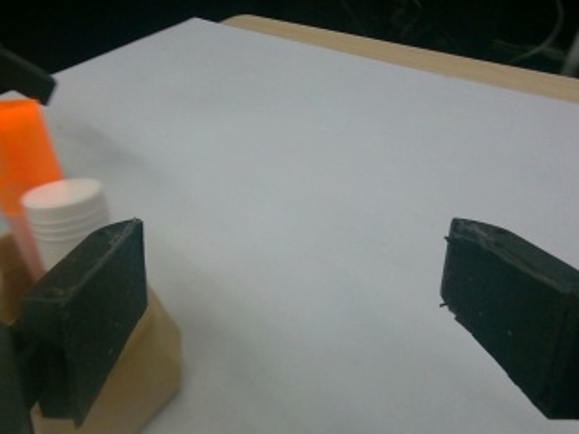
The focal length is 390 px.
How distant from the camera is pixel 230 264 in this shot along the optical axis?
23.5cm

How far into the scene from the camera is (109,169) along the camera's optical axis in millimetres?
316

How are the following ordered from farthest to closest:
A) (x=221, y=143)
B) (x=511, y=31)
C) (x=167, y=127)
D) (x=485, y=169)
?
1. (x=511, y=31)
2. (x=167, y=127)
3. (x=221, y=143)
4. (x=485, y=169)

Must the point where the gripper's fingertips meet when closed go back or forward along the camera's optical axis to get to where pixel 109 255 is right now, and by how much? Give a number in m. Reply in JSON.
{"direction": "back", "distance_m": 0.038}

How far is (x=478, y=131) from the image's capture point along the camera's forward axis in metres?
0.321

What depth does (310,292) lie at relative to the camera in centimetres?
21.9

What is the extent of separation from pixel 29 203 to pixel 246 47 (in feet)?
1.378

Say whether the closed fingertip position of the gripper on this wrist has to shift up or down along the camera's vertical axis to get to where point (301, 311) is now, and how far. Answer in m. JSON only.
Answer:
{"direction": "down", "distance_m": 0.044}

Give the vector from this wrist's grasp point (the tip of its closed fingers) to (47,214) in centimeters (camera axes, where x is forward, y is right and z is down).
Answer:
(0.6, -7.6, -0.7)

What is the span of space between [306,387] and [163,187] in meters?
0.184

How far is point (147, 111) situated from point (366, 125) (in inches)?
8.43

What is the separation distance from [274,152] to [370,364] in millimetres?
184

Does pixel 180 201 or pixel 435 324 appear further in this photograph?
pixel 180 201

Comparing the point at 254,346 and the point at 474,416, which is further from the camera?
the point at 254,346

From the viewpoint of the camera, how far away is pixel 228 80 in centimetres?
42.1

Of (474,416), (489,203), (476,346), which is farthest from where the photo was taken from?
(489,203)

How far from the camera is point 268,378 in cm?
18.4

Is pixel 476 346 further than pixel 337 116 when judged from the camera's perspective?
No

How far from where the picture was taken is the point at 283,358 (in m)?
0.191

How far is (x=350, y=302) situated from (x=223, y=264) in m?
0.077

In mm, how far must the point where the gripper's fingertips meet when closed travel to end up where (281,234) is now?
139

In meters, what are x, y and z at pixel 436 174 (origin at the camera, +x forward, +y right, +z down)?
(0.285, 0.103, -0.030)

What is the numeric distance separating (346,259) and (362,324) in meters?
0.043

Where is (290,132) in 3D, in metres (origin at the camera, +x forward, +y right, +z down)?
(0.337, 0.000, -0.072)

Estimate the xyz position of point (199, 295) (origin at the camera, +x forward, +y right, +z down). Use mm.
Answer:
(220, -51, 45)

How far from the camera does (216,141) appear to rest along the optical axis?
33.5 cm

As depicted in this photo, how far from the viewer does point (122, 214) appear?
10.81 inches
